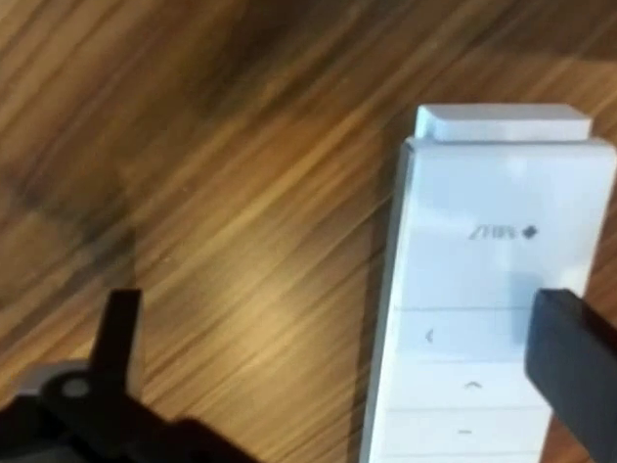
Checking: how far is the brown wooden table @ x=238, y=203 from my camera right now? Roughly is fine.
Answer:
~17 cm.
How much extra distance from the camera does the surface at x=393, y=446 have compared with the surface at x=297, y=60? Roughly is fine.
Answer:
~3 cm.
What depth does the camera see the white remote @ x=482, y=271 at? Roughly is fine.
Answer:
~17 cm.
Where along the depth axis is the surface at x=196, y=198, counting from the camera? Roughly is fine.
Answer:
~17 cm.
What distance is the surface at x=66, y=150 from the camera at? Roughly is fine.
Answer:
~16 cm.
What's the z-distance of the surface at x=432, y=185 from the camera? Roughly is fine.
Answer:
~16 cm.
